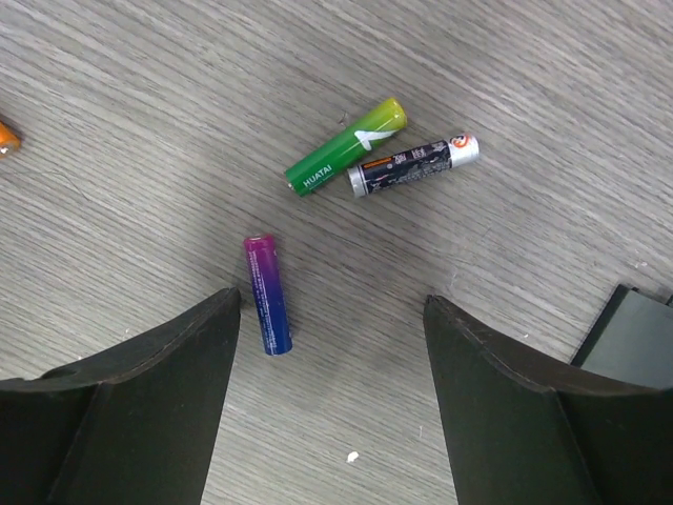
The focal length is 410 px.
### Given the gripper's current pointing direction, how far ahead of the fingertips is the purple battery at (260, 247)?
~0.9 cm.

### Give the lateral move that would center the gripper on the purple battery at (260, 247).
Left by 2.4 cm.

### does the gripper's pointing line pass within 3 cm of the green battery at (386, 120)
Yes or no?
No.

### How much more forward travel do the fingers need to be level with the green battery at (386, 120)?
~3.1 cm.

